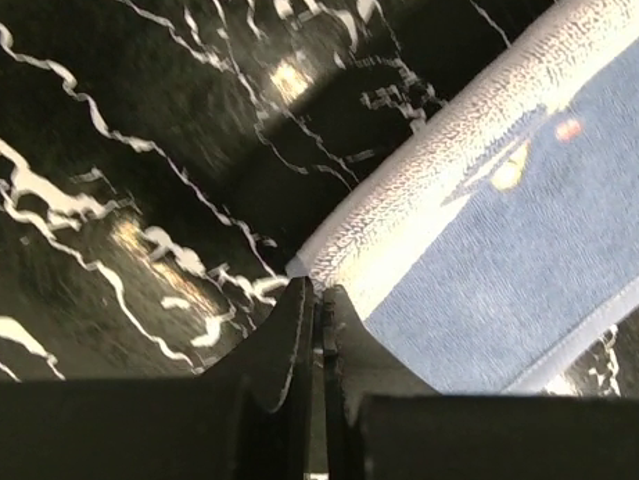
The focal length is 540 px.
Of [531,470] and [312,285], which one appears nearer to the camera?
[531,470]

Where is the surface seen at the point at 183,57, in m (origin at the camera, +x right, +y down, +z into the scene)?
(-0.052, -0.070, 0.205)

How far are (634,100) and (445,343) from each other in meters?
0.15

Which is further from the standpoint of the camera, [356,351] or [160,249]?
[160,249]

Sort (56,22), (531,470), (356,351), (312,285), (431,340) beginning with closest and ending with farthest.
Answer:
(531,470)
(356,351)
(312,285)
(56,22)
(431,340)

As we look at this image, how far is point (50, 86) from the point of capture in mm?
197

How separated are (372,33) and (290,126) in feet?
0.17

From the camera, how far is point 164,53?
0.20 metres

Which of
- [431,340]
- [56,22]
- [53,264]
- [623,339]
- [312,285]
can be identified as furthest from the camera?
[623,339]

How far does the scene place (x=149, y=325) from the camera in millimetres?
232

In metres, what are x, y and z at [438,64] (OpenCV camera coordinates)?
(0.051, -0.075, 0.230)

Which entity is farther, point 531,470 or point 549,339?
point 549,339

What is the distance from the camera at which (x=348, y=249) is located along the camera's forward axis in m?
0.14

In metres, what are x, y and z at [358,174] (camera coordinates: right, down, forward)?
(0.017, -0.029, 0.235)

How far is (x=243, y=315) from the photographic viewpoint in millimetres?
241

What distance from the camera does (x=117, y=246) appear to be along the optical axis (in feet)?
0.72

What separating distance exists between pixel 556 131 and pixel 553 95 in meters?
0.11

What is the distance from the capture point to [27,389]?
3.5 centimetres

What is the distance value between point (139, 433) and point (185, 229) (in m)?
0.20

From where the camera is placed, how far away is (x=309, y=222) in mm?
236

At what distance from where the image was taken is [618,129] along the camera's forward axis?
25.2 centimetres

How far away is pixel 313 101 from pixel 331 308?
0.409 ft

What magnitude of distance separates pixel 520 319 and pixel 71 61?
0.23 metres
